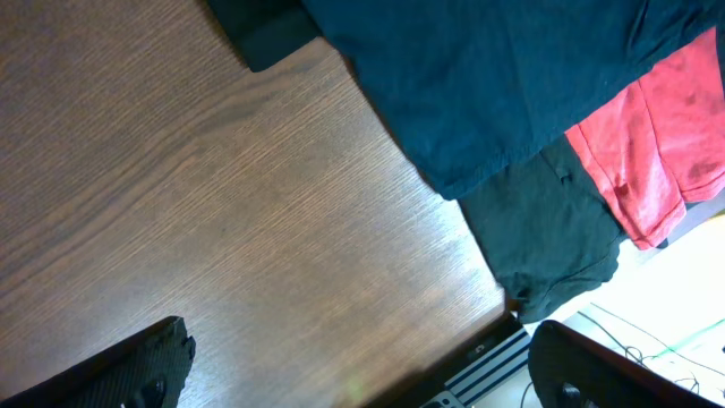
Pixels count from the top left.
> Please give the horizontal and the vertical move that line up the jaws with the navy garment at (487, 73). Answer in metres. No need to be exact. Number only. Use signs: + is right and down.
(0.09, -0.05)
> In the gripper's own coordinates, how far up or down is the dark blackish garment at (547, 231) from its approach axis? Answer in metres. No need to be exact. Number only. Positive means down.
0.09
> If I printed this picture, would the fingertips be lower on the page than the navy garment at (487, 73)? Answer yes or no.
Yes
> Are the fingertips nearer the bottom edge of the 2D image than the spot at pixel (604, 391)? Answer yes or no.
No
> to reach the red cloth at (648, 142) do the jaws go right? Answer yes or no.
Yes
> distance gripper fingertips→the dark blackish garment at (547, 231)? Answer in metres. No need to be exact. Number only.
0.30
